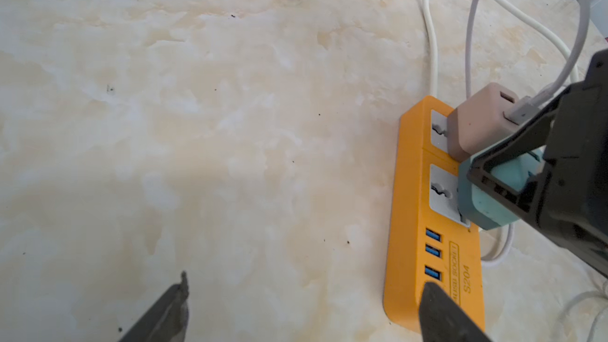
Given the fingertips' 270 millimeters straight-line range, does the orange power strip located at [410, 239] lie in range? yes
Does the straight-line distance between the gripper's fingertips and the teal USB adapter located at [487, 205] exceed 400 millimeters? no
